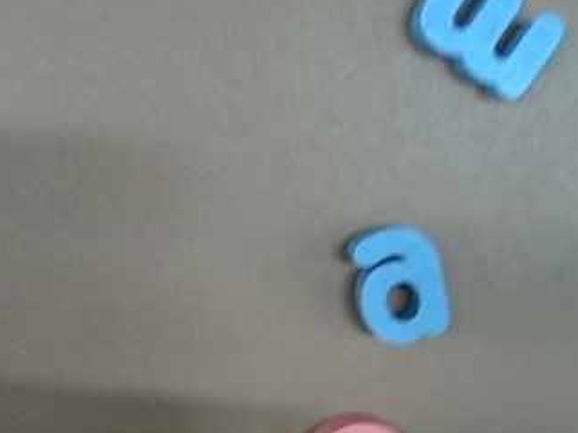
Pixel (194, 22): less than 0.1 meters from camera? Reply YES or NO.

NO

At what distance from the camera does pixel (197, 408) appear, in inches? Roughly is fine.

8 inches

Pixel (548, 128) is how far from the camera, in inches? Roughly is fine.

8 inches

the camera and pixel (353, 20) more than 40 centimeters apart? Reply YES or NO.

NO

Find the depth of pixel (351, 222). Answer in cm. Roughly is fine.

20 centimeters

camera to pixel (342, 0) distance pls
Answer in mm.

196 millimeters

